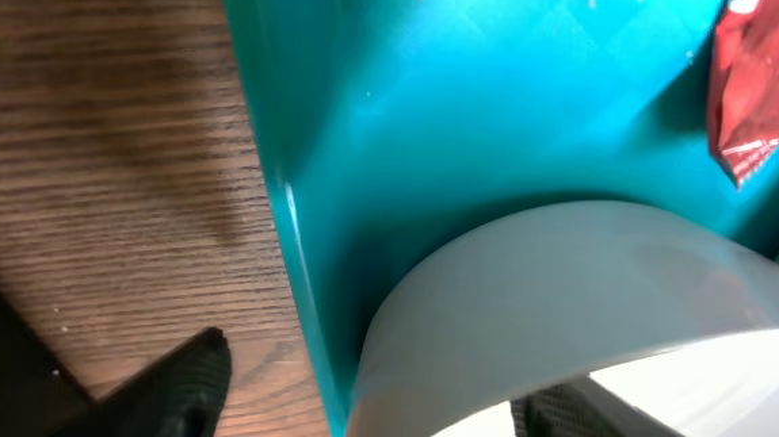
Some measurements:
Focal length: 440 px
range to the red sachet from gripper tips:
8.9 centimeters
